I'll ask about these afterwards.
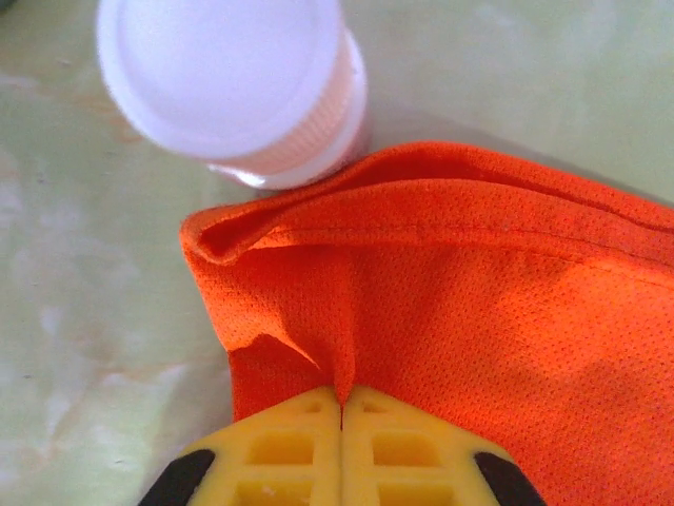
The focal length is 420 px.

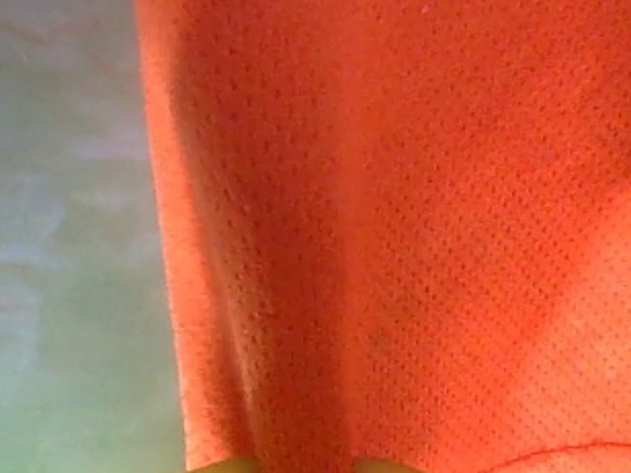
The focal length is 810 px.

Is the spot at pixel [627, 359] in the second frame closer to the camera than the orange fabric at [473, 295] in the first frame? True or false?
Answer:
False
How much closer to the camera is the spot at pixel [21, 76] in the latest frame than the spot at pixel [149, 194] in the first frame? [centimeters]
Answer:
2.2 cm
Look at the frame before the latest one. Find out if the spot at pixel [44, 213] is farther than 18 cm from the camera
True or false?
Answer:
False
